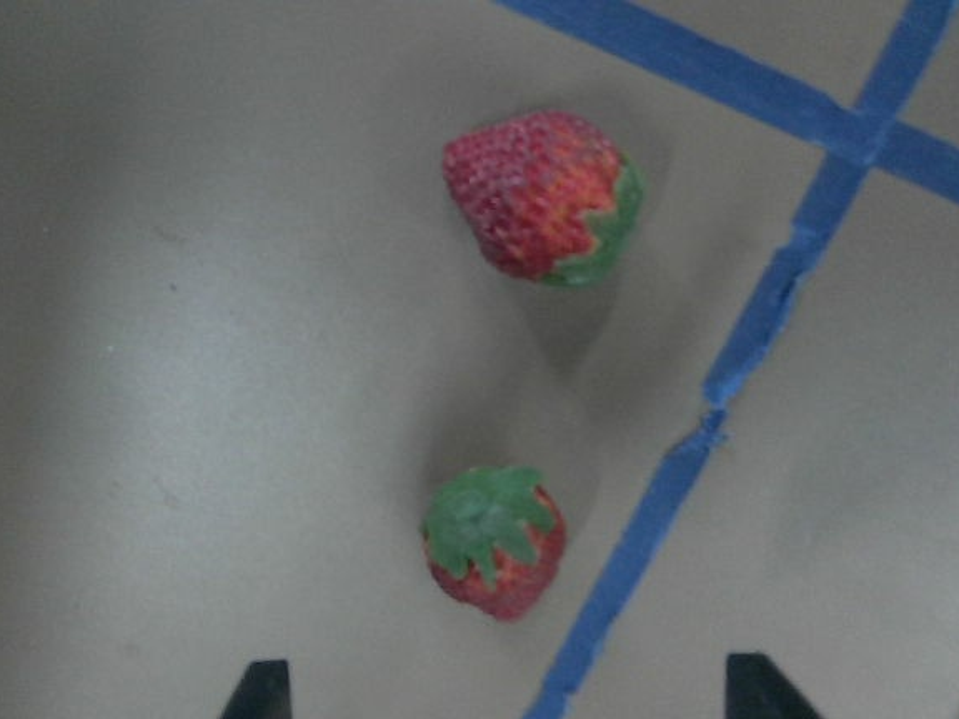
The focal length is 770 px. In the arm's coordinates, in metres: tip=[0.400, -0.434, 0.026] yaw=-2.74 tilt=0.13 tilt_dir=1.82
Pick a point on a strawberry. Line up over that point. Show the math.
Strawberry: pixel (493, 525)
Going straight down, the gripper lands at: (498, 602)
Error right in the picture ≈ -0.001 m
Error up in the picture ≈ 0.030 m
Picture right, in the arm's axes = (cos(yaw), sin(yaw)) = (cos(-2.74), sin(-2.74)) = (-0.920, -0.391)
Picture up, in the arm's axes = (-sin(yaw), cos(yaw)) = (0.391, -0.920)
Move = error right × picture right + error up × picture up = -0.001 × (-0.920, -0.391) + 0.030 × (0.391, -0.920) = (0.013, -0.027) m
Target = tip + move = (0.400, -0.434) + (0.013, -0.027) = (0.413, -0.461) m
Distance to move = √(0.013² + (-0.027)²) = 0.030 m
Lined up to begin with (within 0.02 m)? 0.030 ≥ 0.02, so no
